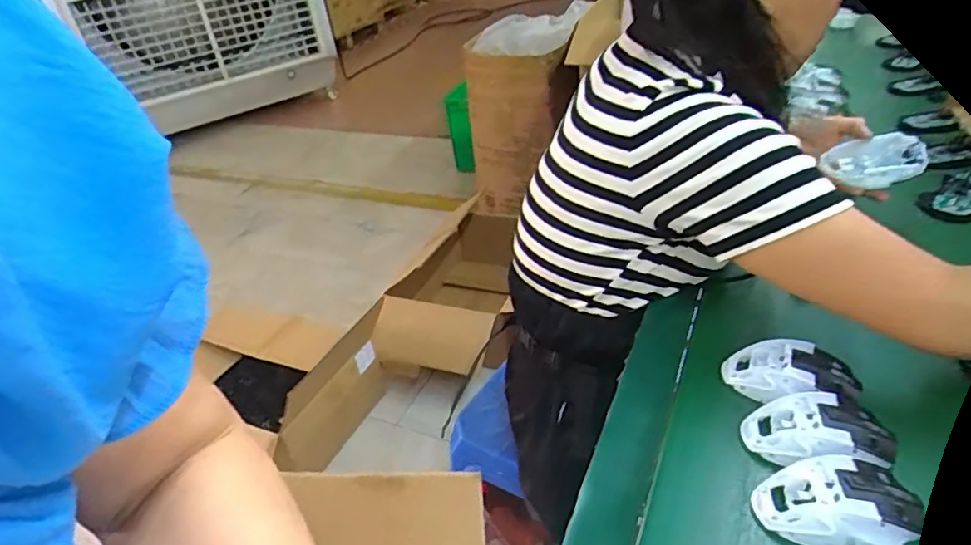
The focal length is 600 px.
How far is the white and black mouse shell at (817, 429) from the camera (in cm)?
50.5
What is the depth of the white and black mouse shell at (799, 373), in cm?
56.2
